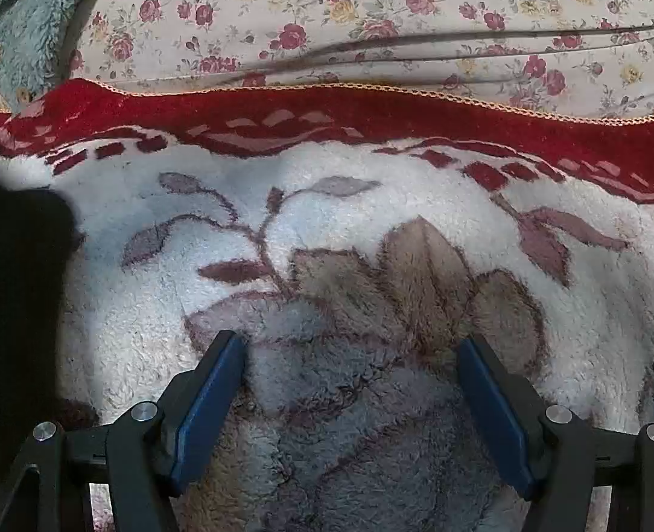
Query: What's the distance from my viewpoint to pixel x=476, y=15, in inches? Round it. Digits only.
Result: 10
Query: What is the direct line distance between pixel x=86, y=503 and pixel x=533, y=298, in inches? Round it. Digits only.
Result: 6
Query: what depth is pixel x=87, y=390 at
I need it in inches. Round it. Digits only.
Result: 4
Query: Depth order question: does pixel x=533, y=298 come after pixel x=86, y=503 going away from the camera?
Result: yes
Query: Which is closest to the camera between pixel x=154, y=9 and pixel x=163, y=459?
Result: pixel x=163, y=459
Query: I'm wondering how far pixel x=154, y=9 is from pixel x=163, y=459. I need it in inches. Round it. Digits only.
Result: 15
